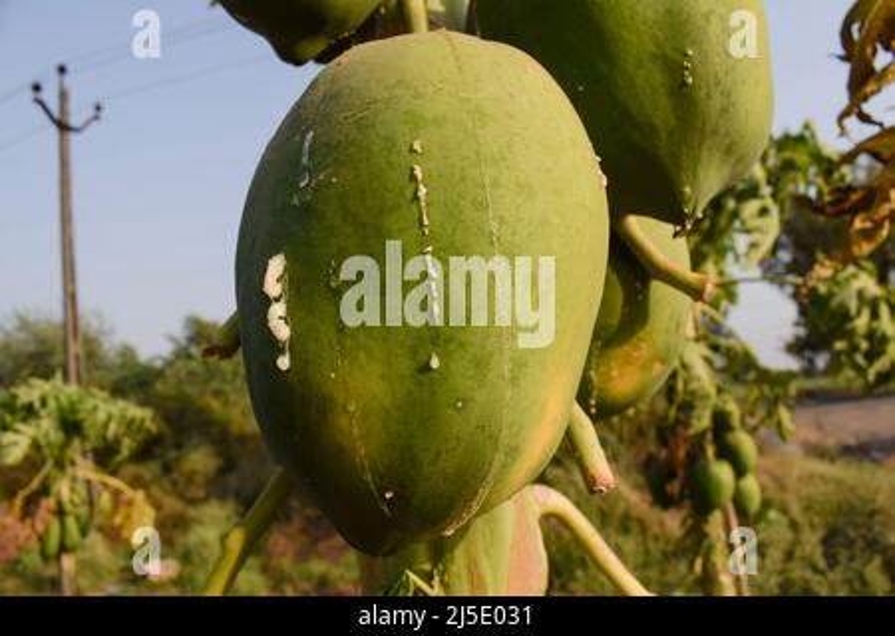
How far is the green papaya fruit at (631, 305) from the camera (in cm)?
136.2
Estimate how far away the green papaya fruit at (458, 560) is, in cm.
114.4
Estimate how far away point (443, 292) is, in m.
0.803
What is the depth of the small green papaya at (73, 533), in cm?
732.4
